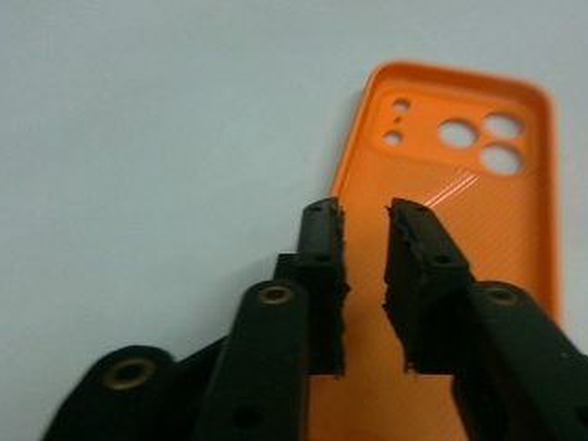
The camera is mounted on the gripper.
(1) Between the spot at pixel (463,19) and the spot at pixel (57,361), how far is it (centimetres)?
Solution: 24.0
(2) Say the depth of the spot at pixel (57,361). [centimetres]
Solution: 12.3
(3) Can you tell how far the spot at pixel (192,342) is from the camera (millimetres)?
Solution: 123
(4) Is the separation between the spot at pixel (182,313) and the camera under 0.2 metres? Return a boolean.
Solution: True
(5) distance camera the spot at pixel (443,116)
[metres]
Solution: 0.165
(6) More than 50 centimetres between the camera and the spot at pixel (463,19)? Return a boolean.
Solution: False
